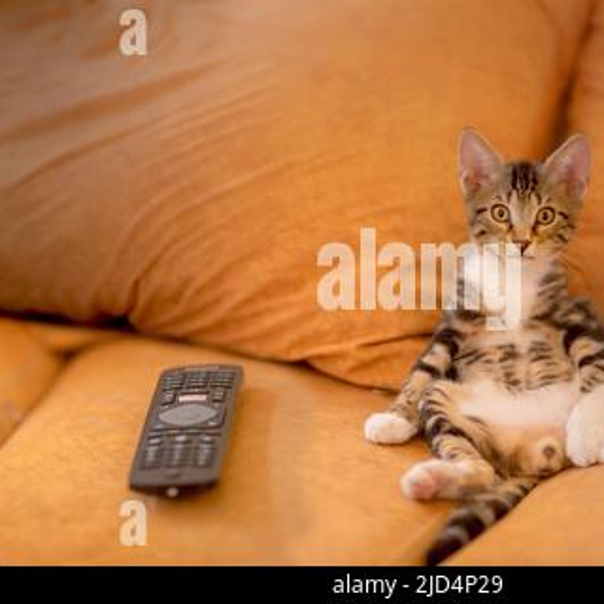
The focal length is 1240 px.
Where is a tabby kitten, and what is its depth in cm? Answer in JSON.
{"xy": [527, 365], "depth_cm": 75.0}
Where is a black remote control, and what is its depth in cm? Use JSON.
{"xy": [187, 429], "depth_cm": 66.3}
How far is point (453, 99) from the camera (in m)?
0.769
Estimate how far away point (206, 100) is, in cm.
77.0
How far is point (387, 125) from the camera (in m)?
0.763
